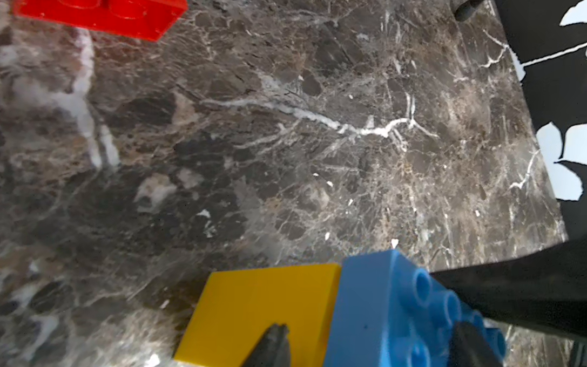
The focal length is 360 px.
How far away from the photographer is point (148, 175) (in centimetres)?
16.3

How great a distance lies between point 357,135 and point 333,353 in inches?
6.83

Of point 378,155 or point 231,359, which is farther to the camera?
point 378,155

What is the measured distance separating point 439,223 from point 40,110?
27.0cm

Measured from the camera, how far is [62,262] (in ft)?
0.470

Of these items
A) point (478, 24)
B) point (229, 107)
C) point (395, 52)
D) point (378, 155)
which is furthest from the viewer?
point (478, 24)

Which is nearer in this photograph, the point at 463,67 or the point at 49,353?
the point at 49,353

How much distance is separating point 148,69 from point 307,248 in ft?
0.372

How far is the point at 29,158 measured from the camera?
0.463 ft

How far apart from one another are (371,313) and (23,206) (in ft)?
0.384

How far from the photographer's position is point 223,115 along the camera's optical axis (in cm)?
18.8

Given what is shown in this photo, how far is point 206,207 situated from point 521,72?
2.228ft

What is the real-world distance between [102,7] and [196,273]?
0.347 ft

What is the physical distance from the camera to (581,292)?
89mm

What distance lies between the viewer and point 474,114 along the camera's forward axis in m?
0.398

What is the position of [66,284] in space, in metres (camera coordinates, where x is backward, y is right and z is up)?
(-0.143, -0.073, -0.030)

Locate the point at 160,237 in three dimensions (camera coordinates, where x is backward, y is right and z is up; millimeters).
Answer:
(-163, -51, -19)

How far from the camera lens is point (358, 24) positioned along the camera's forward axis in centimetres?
27.5

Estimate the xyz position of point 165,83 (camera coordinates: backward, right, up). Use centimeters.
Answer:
(-17.3, -5.6, 4.3)

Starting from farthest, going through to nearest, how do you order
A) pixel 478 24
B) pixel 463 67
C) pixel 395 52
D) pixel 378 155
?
pixel 478 24, pixel 463 67, pixel 395 52, pixel 378 155

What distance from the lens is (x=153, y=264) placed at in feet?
0.525

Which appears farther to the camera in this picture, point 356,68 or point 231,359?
point 356,68

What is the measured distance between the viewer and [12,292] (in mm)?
135
